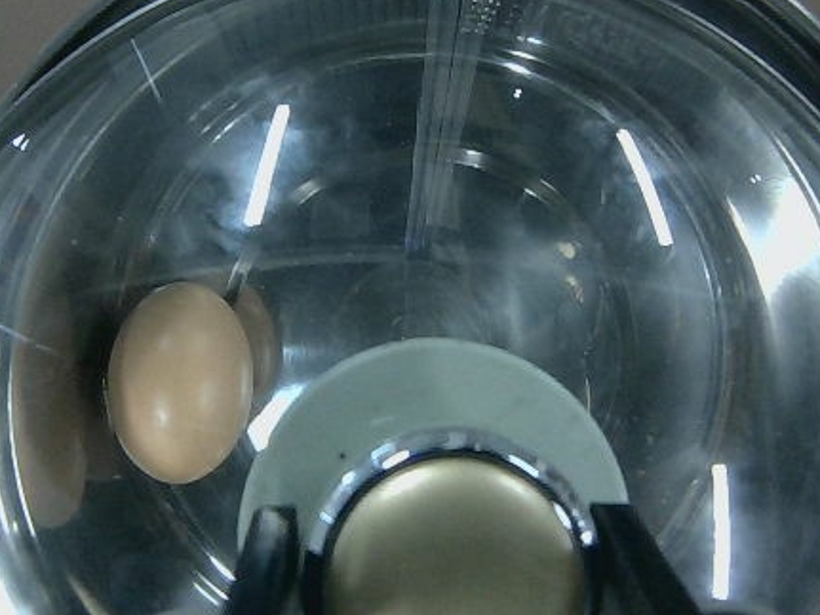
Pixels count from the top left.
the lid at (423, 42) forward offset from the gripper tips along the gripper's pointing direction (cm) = 9.4
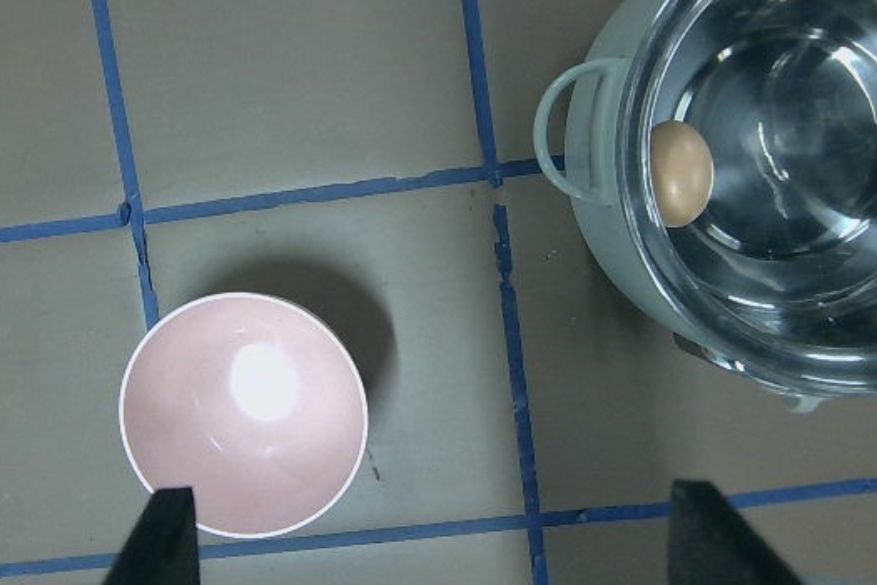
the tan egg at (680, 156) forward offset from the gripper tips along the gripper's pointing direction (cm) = 27.0
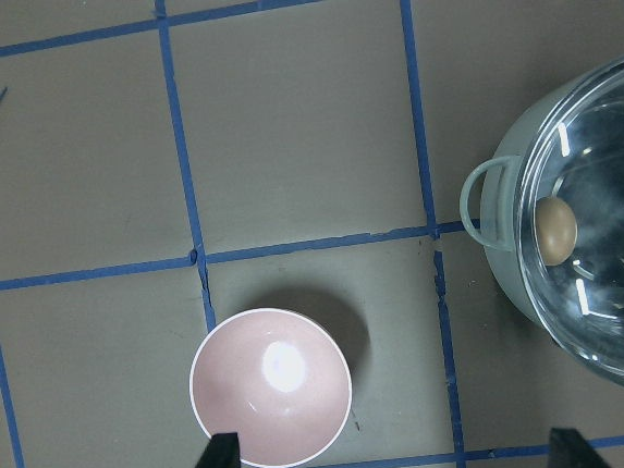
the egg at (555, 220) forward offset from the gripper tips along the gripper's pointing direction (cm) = 26.9
